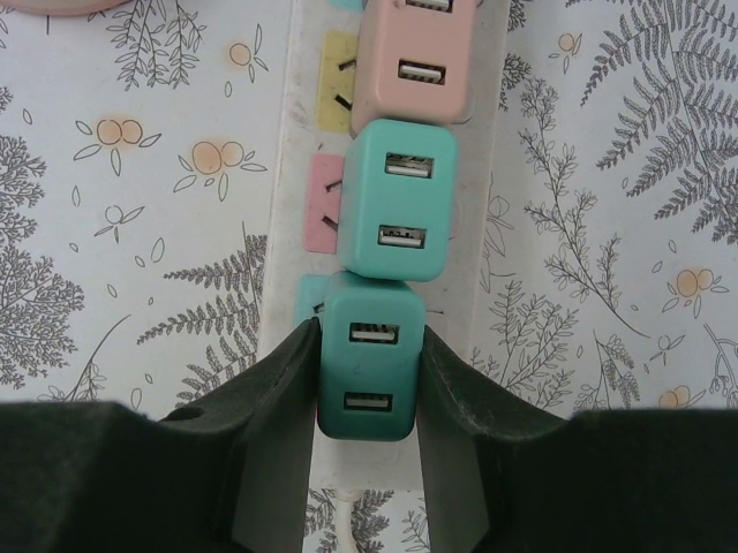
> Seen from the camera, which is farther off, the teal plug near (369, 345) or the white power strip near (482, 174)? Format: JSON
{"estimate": "white power strip"}
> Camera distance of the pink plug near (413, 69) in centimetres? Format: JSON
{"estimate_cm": 12.1}
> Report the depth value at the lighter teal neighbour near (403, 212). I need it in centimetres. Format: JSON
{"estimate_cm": 12.1}
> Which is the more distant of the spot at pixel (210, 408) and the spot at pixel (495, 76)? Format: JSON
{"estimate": "spot at pixel (495, 76)"}
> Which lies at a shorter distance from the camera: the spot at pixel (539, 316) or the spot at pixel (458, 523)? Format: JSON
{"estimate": "spot at pixel (458, 523)"}
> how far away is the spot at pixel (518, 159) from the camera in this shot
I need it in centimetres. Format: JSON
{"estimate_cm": 19.8}
